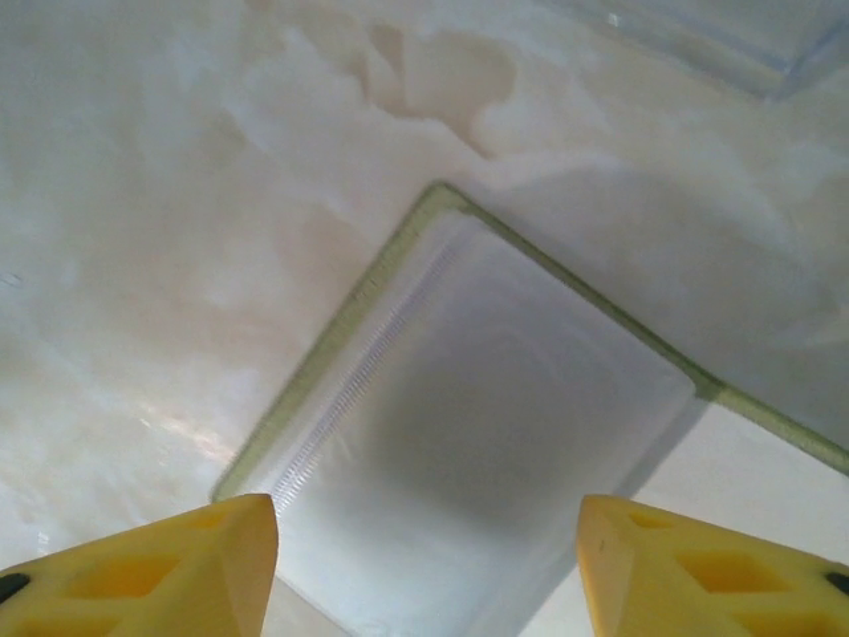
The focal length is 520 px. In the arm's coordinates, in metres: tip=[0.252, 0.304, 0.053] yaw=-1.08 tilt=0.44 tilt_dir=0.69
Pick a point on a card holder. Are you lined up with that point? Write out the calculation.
Card holder: at (491, 438)
Where the gripper would land: (441, 454)
Offset right in the image ≈ 0.013 m
Offset up in the image ≈ 0.005 m
Image right, in the arm's axes = (cos(yaw), sin(yaw)) = (cos(-1.08), sin(-1.08)) = (0.471, -0.882)
Image up, in the arm's axes = (-sin(yaw), cos(yaw)) = (0.882, 0.471)
Move = offset right × image right + offset up × image up = 0.013 × (0.471, -0.882) + 0.005 × (0.882, 0.471) = (0.011, -0.009) m
Goal = tip + move = (0.252, 0.304) + (0.011, -0.009) = (0.263, 0.295) m
Length of the move = √(0.011² + (-0.009)²) = 0.014 m
Lined up (within 0.02 m)? 0.014 < 0.02, so yes
